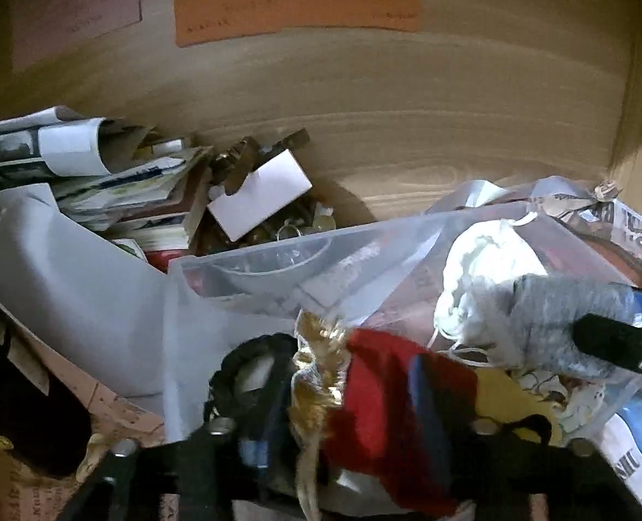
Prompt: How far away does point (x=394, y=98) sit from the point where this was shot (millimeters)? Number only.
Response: 276

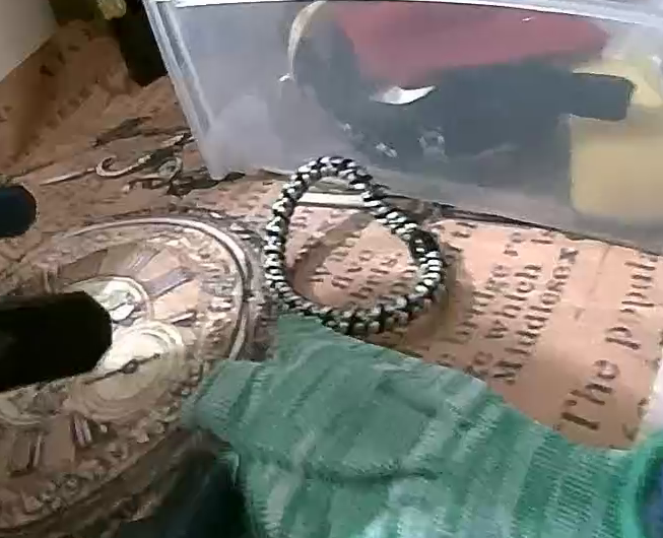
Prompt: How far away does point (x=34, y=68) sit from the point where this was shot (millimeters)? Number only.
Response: 362

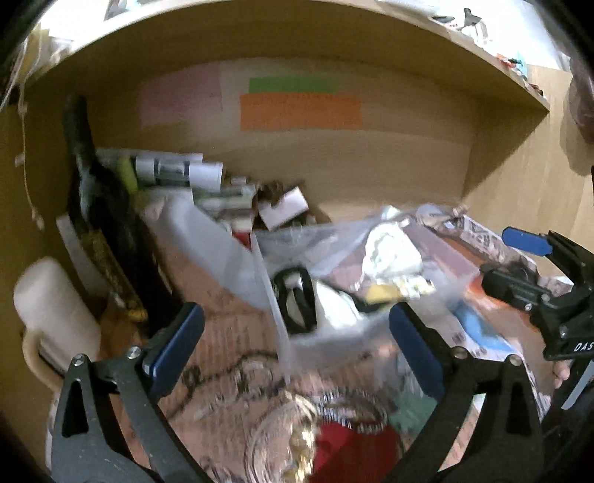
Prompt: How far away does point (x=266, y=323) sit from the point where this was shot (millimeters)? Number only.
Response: 259

